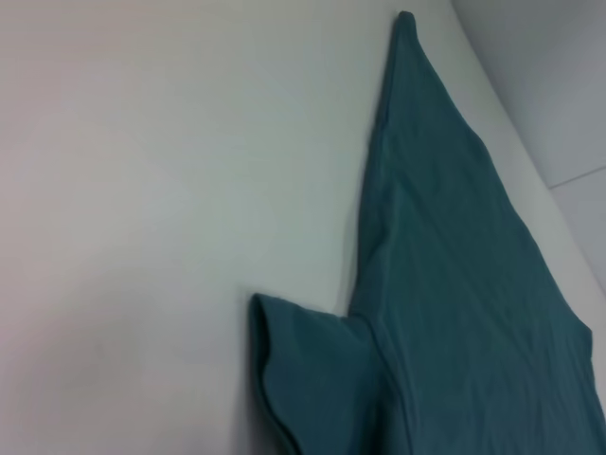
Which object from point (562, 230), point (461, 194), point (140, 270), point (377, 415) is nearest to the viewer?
point (140, 270)

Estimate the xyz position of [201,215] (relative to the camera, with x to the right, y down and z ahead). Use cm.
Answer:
(-3.9, -0.6, 23.6)

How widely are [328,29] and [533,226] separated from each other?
50.6 centimetres

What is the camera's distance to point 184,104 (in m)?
0.254

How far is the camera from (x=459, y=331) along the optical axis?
42.5 cm

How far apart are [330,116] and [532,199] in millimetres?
597

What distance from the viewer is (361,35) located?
48.9 centimetres

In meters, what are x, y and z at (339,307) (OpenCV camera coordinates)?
(0.022, 0.040, 0.301)

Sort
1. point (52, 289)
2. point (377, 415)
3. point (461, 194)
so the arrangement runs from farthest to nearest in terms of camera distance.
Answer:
point (461, 194) > point (377, 415) > point (52, 289)

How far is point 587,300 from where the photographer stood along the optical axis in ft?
3.138

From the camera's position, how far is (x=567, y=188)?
1.019m

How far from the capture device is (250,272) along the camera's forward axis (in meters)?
0.249

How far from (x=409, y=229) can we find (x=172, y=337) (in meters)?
0.249

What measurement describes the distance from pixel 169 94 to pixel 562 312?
65.2 centimetres

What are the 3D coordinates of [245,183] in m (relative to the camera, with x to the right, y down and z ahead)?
(-0.024, -0.023, 0.271)

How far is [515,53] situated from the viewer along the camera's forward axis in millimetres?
896

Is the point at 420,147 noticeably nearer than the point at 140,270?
No

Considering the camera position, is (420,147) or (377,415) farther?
(420,147)

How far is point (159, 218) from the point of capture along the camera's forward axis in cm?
21.6

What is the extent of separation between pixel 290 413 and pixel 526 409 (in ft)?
1.067

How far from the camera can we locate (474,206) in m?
0.582

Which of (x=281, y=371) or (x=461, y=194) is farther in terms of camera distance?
(x=461, y=194)

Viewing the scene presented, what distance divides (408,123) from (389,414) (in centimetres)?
28.3
